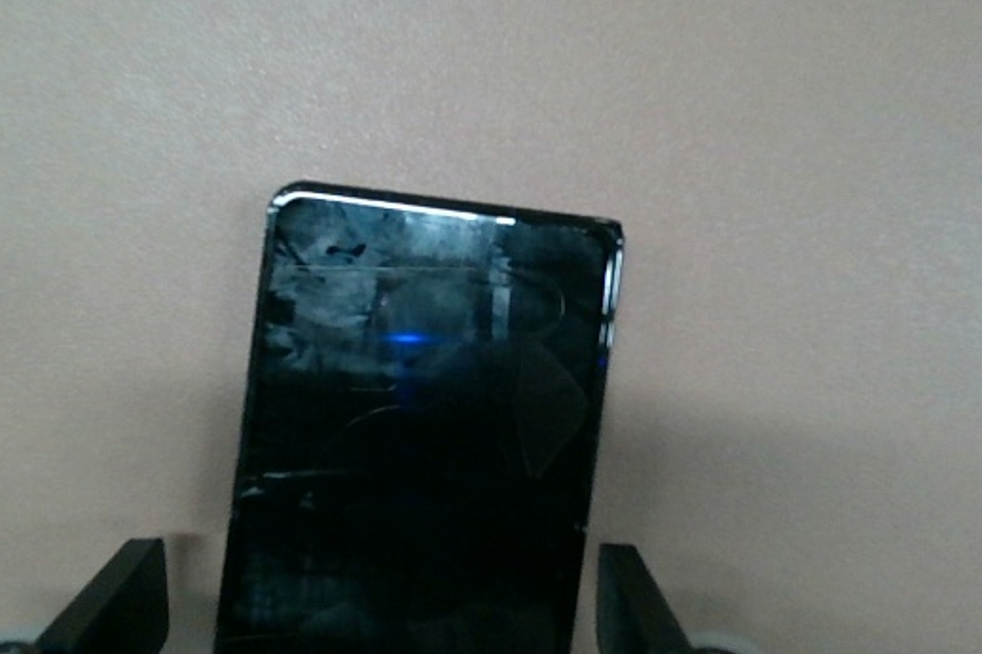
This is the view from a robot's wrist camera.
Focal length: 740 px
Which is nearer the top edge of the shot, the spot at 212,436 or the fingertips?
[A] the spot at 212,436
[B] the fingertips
[A]

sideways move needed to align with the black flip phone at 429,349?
right by 0.9 centimetres

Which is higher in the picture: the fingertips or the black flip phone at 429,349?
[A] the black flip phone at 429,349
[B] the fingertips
[A]

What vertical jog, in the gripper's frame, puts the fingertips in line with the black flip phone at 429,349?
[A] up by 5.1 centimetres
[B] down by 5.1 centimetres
[A]

